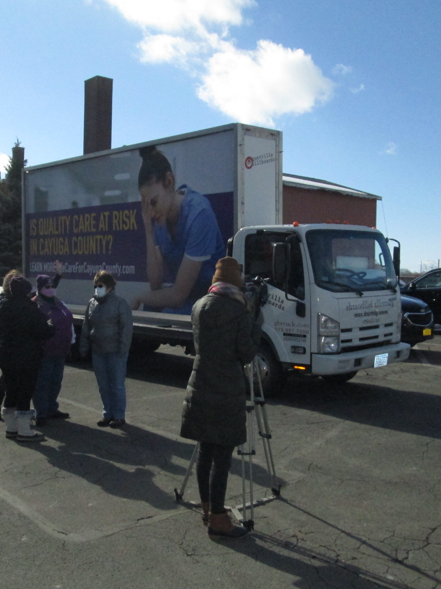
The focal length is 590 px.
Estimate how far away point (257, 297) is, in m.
4.891
